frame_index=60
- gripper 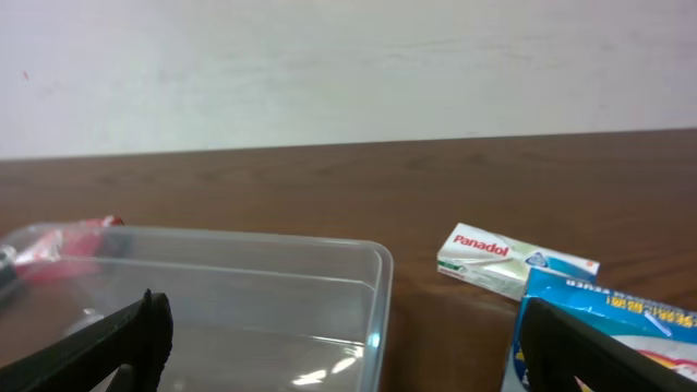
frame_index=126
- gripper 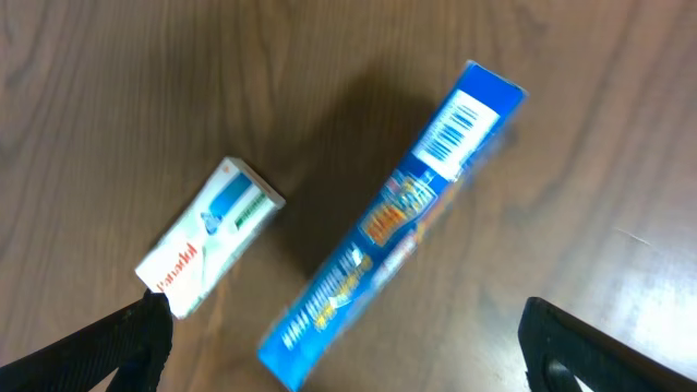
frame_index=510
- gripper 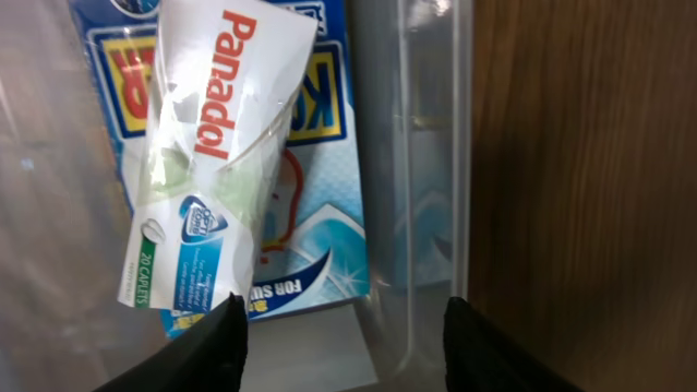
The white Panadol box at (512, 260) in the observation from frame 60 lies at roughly 30.4 cm from the camera.
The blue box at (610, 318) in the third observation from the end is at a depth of 16.3 cm.
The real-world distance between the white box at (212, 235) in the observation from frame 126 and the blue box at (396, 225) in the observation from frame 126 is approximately 16.1 cm.
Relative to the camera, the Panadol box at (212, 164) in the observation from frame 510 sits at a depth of 13.1 cm.
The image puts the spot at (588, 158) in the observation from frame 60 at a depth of 50.2 cm.
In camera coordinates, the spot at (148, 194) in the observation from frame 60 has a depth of 54.0 cm.
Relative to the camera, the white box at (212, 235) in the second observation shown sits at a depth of 25.9 cm.
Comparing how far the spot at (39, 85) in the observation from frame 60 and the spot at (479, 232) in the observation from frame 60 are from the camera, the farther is the spot at (39, 85) in the observation from frame 60.
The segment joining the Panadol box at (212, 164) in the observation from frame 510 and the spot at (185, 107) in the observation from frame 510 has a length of 2.2 cm.
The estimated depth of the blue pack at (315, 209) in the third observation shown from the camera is 16.7 cm.
